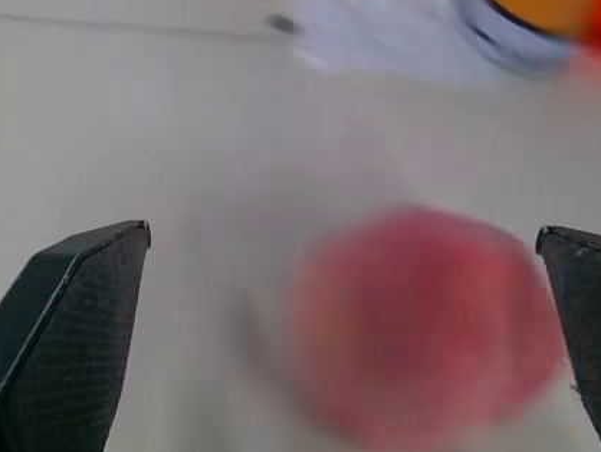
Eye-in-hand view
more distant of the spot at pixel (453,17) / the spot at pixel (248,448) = The spot at pixel (453,17)
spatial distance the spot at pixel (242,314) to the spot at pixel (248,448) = 38 millimetres
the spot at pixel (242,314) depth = 172 millimetres
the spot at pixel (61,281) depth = 69 millimetres
